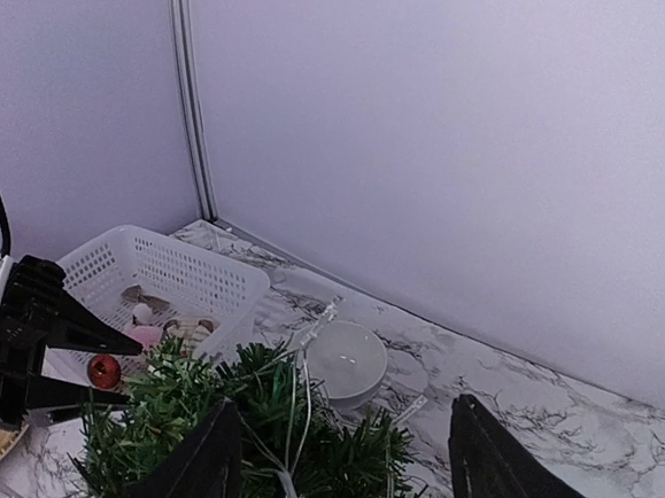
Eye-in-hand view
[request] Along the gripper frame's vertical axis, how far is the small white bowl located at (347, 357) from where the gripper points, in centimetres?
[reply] down 26.7
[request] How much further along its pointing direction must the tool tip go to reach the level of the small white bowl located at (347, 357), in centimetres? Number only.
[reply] 28.1
